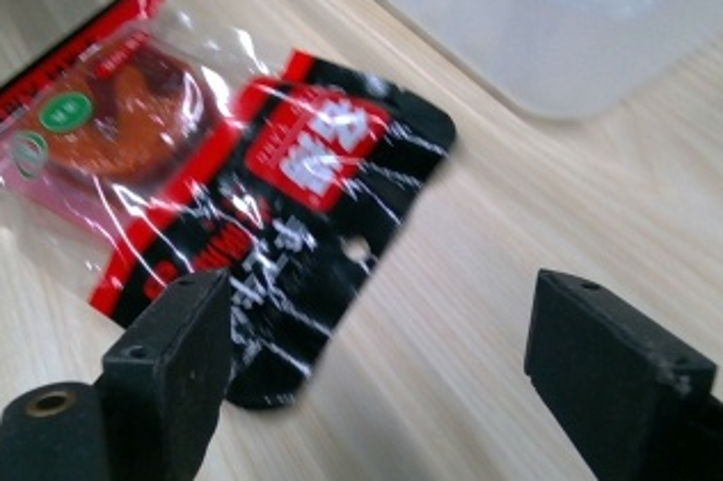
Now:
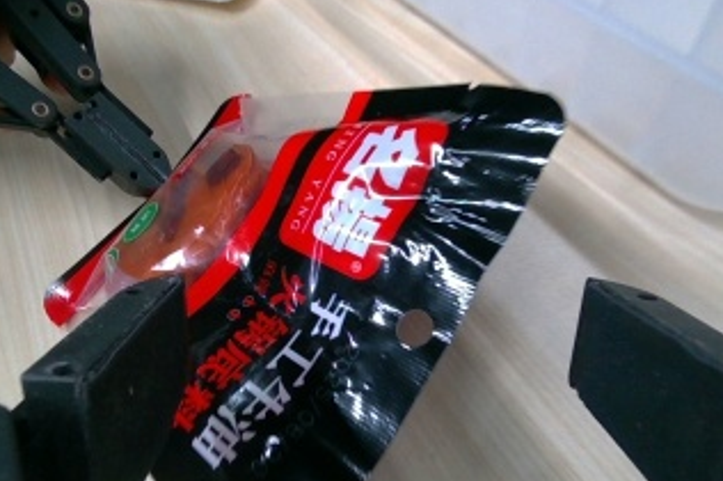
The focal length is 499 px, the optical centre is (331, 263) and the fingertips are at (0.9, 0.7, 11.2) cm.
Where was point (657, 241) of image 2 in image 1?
[505, 143]
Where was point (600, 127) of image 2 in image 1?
[462, 48]
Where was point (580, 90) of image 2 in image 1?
[447, 15]
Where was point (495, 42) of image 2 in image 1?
out of view
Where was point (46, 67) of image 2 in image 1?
out of view
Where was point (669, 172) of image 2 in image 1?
[513, 86]
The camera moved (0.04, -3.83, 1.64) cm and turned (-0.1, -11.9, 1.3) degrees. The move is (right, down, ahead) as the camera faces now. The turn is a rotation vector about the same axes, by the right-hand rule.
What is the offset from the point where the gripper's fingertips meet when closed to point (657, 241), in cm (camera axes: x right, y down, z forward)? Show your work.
Same point in image 1: (505, 143)
Lens distortion: small
With the camera's turn undone = (505, 143) rotated by (0.1, 11.9, -1.3) degrees = (629, 124)
Shift in y = 124 - 241 = -117 px
Pixels from centre = 124 - 263 = -139 px
Depth = (focal length × move down - pixels from centre × move ahead) / shift = (499 × (-3.83) - (-139) × 1.64) / (-117) = (-1911.17 - (-227.96)) / (-117) = -1683.21 / (-117) = 14.4 cm
Right of the camera = (x - centre x) × depth / focal length = (657 - 331) × 14.4 / 499 = 9.4 cm
Down from the camera = (y - centre y) × depth / focal length = (241 - 263) × 14.4 / 499 = -0.6 cm
Offset = (right, down, depth) - fingertips = (9.4, -0.6, 14.4) - (0.9, 0.7, 11.2) = (8.5, -1.3, 3.2) cm
Between the fingers? no
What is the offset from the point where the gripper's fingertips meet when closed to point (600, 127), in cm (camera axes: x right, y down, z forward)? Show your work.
Same point in image 1: (462, 48)
Lens distortion: small
With the camera's turn undone = (462, 48) rotated by (0.1, 11.9, -1.3) degrees = (576, 25)
Shift in y = 25 - 127 = -102 px
Pixels from centre = 25 - 263 = -238 px
Depth = (focal length × move down - pixels from centre × move ahead) / shift = (499 × (-3.83) - (-238) × 1.64) / (-102) = (-1911.17 - (-390.32)) / (-102) = -1520.85 / (-102) = 14.9 cm
Right of the camera = (x - centre x) × depth / focal length = (600 - 331) × 14.9 / 499 = 8.0 cm
Down from the camera = (y - centre y) × depth / focal length = (127 - 263) × 14.9 / 499 = -4.1 cm
Offset = (right, down, depth) - fingertips = (8.0, -4.1, 14.9) - (0.9, 0.7, 11.2) = (7.1, -4.8, 3.7) cm
Between the fingers? no
